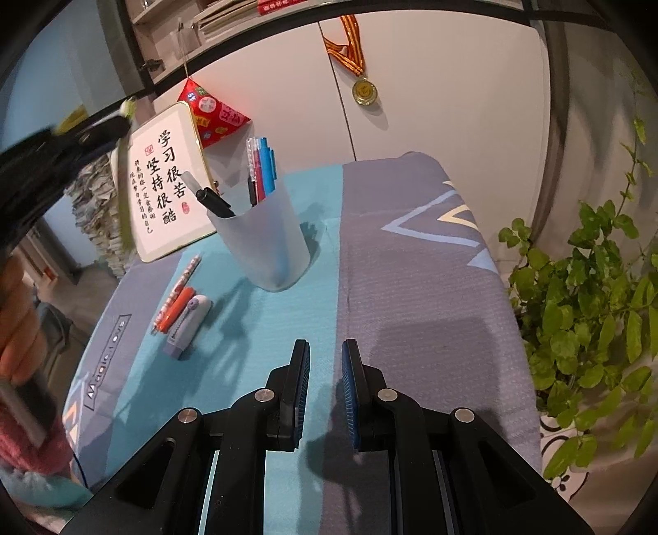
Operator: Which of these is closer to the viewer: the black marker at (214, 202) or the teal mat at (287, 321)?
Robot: In the comparison between the black marker at (214, 202) and the teal mat at (287, 321), the closer to the camera is the black marker.
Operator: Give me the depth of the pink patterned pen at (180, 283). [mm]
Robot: The pink patterned pen at (180, 283) sits 298 mm from the camera.
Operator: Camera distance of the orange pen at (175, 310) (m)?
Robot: From the viewpoint of this photo, the orange pen at (175, 310) is 0.262 m away.
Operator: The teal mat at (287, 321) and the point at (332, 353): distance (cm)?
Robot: The actual distance between the teal mat at (287, 321) and the point at (332, 353) is close to 5.5 cm.
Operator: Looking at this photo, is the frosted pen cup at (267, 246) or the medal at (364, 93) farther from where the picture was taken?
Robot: Of the frosted pen cup at (267, 246) and the medal at (364, 93), the one farther from the camera is the medal.
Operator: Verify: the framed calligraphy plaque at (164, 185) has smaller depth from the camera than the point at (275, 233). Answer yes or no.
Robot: no
